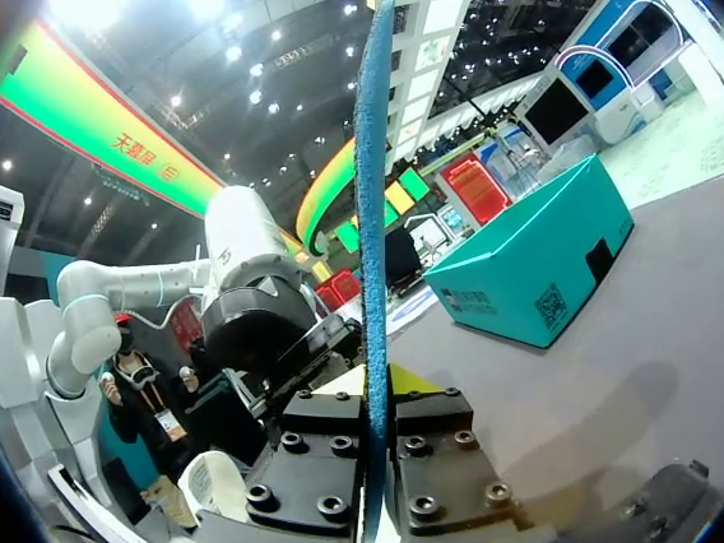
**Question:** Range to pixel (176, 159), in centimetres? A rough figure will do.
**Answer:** approx. 470 centimetres

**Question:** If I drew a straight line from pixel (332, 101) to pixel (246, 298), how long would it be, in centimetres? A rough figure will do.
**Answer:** approx. 717 centimetres

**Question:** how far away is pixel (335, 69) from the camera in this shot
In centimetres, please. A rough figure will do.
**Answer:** approx. 498 centimetres

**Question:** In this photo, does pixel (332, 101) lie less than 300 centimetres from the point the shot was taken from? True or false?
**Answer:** false

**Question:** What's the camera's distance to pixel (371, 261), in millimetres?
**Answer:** approx. 74 millimetres

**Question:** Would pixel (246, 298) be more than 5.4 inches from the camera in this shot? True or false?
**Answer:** true

